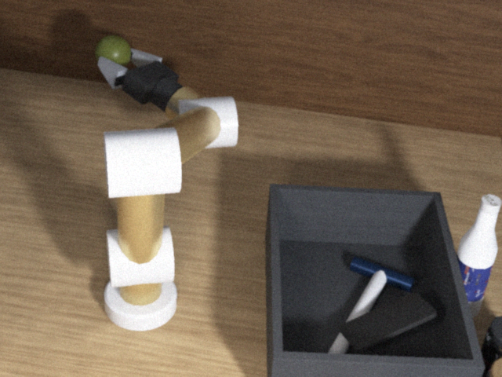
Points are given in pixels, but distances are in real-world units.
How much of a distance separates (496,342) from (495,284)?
0.241 m

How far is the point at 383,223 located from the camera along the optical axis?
5.393ft

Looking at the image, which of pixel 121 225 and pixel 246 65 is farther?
pixel 246 65

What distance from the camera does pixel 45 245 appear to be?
162.4 cm

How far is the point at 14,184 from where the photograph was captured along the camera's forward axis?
5.757ft

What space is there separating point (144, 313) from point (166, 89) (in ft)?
1.402

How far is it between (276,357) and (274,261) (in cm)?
20.0

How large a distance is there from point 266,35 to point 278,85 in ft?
0.395

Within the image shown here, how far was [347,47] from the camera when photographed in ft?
6.257

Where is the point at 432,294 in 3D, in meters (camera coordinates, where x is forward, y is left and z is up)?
(1.579, -0.312, -0.181)

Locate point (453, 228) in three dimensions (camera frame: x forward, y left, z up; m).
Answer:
(1.729, -0.381, -0.074)

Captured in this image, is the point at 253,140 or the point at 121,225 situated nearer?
the point at 121,225

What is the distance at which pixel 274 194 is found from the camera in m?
1.583

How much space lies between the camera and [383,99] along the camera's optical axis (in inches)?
77.50

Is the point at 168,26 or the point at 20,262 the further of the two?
the point at 168,26

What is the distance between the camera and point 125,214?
1319 mm

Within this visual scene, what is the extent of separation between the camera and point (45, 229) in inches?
65.25
